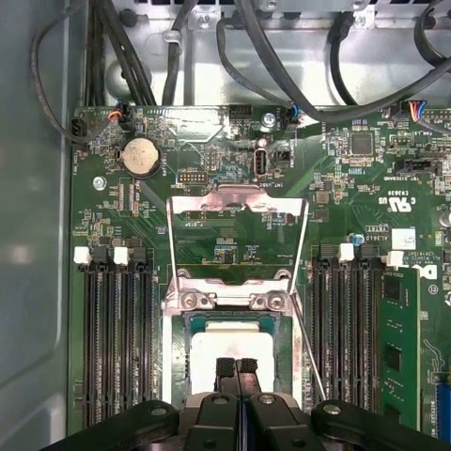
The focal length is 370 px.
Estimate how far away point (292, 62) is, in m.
0.223
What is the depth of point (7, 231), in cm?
15.1
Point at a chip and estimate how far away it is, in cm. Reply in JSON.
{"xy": [204, 349], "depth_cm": 19.5}
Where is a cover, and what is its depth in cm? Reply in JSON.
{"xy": [237, 201], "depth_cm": 19.9}
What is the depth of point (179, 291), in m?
0.200
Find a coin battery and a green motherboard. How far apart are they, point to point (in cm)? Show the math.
Coin battery: pixel (142, 158), depth ~ 20.2 cm
Green motherboard: pixel (340, 188), depth ~ 20.6 cm
Gap across the image ~ 11.0 cm
Depth gap = 20.6 - 20.2 = 0.4 cm
Total distance = sqrt(gap across the image**2 + depth gap**2) = sqrt(11.0**2 + 0.4**2) = 11.0 cm
